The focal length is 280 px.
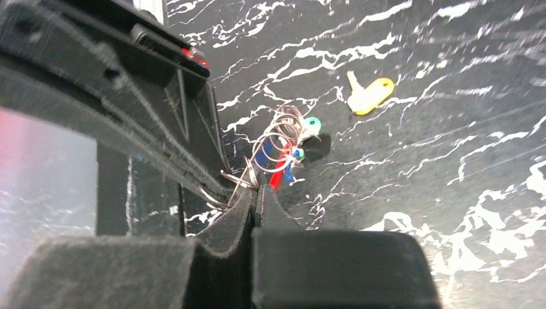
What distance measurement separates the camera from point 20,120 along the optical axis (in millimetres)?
496

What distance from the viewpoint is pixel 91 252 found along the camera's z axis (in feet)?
0.105

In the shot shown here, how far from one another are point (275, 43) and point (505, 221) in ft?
0.981

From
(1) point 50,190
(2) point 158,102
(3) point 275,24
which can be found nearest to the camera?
(2) point 158,102

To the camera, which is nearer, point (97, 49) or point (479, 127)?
point (97, 49)

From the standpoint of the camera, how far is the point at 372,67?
0.978ft

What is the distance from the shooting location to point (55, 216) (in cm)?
37.6

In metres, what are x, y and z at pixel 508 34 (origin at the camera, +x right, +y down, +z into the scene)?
(0.224, -0.117, 0.263)

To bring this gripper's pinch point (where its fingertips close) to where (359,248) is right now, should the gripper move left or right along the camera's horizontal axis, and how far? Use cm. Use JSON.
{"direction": "right", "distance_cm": 1.8}

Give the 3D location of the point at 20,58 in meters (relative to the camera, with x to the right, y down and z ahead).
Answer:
(-0.111, -0.043, 0.122)

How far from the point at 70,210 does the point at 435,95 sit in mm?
459

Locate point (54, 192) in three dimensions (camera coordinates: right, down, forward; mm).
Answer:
(-314, 50, 395)

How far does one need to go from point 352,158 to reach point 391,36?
0.487 feet

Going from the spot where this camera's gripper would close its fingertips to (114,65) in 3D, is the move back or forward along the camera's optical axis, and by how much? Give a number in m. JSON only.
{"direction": "back", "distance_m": 0.026}

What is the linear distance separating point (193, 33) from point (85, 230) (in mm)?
311

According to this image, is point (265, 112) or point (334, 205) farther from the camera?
point (265, 112)

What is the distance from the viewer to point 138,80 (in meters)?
0.150

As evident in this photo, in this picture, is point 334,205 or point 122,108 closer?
point 122,108

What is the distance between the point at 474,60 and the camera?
0.264 metres

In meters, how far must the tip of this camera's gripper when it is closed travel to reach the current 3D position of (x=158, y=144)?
0.056

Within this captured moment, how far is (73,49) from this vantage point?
117 mm

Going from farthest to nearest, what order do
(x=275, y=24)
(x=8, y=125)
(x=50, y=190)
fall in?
(x=8, y=125) → (x=50, y=190) → (x=275, y=24)

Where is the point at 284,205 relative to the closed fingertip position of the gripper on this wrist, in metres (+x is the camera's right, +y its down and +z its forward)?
(0.019, 0.030, 0.126)

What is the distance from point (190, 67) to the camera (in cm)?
17.2

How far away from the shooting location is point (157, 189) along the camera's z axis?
0.338m

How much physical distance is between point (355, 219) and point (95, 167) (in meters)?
0.350

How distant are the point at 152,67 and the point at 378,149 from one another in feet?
0.671
